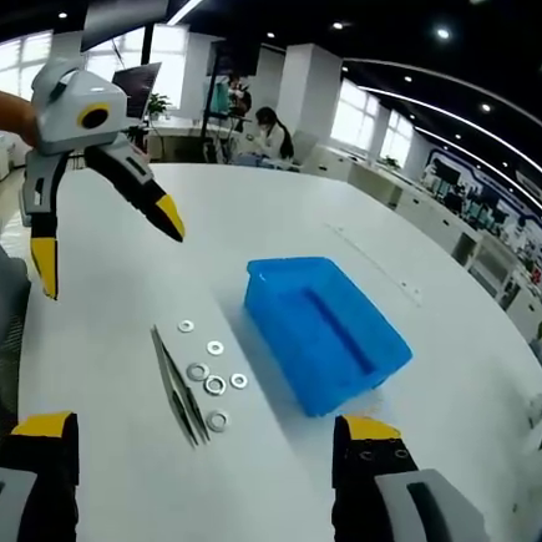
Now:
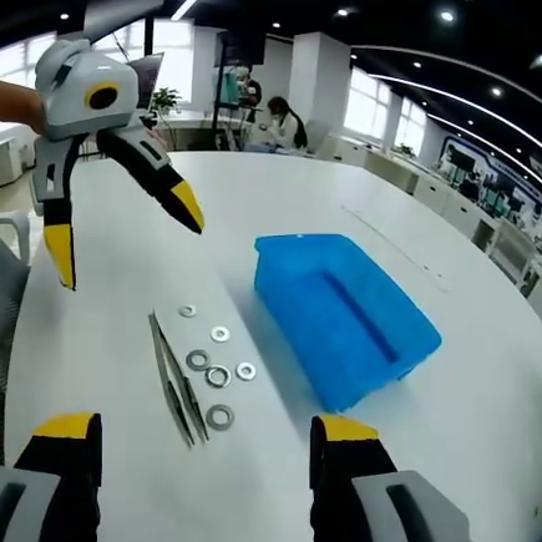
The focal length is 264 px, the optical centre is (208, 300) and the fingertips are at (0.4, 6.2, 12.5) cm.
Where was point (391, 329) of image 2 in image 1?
[367, 344]
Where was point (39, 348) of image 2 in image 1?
[44, 359]
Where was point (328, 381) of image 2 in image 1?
[310, 390]
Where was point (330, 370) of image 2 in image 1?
[312, 380]
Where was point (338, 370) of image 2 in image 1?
[318, 380]
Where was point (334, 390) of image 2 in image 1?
[315, 398]
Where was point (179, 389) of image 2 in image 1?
[182, 397]
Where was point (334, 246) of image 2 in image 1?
[318, 269]
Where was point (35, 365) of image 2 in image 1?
[42, 376]
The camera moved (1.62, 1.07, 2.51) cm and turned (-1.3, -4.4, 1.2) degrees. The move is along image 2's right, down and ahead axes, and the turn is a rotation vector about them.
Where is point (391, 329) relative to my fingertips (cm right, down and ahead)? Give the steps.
In image 1: (367, 344)
Lens distortion: too large to triangulate
Depth ≈ 21.4 cm
Right of the camera ≈ 18.1 cm
Down from the camera ≈ 2.9 cm
From the fingertips = (right, down, depth) - fingertips = (18.1, 2.9, 21.4) - (0.4, 6.2, 12.5) = (17.7, -3.3, 8.9) cm
Between the fingers? no
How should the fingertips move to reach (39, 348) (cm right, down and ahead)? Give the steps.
In image 1: (44, 359)
Lens distortion: too large to triangulate
Depth ≈ 19.3 cm
Right of the camera ≈ -14.8 cm
Down from the camera ≈ 4.2 cm
From the fingertips = (right, down, depth) - fingertips = (-14.8, 4.2, 19.3) - (0.4, 6.2, 12.5) = (-15.2, -2.0, 6.8) cm
Between the fingers? no
